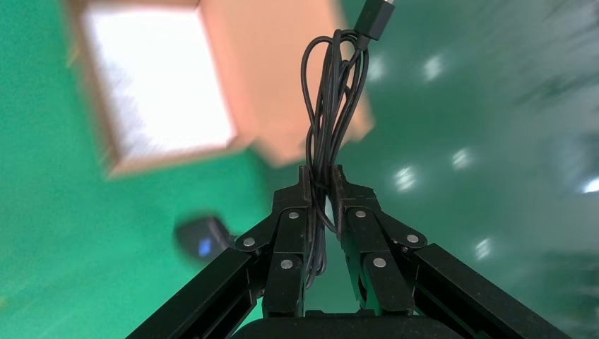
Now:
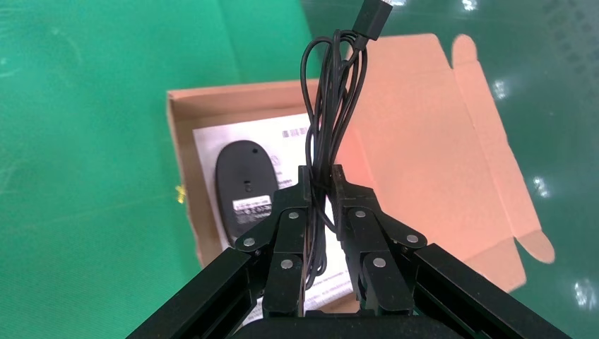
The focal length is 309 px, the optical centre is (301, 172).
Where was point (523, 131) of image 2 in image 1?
[380, 47]
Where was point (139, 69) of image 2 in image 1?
out of view
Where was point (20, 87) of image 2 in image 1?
out of view
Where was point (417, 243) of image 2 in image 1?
on the gripper
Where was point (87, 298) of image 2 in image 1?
[7, 108]
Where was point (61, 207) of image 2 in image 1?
out of view
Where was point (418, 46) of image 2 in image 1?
out of view
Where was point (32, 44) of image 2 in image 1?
out of view
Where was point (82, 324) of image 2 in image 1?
[5, 125]
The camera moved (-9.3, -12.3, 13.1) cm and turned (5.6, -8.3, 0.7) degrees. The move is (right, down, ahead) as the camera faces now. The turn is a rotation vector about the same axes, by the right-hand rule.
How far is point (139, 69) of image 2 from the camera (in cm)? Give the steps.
Match in image 1: out of view, so can't triangulate
Estimated depth ≈ 29.3 cm
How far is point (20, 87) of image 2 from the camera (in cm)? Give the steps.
Match in image 1: out of view, so can't triangulate
Estimated depth ≈ 24.9 cm
